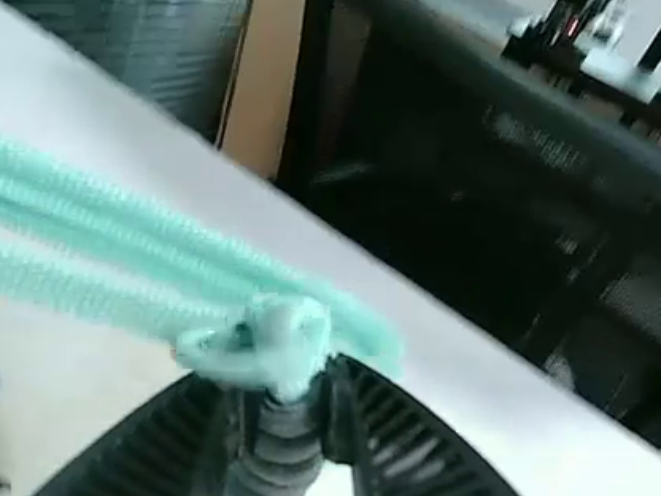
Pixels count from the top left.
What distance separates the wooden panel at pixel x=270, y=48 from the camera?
126.7 cm
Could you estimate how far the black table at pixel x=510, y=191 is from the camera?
55.2 cm
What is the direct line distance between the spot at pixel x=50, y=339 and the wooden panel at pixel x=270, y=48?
96.5 cm
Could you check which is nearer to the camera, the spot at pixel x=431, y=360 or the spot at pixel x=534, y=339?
The spot at pixel x=431, y=360
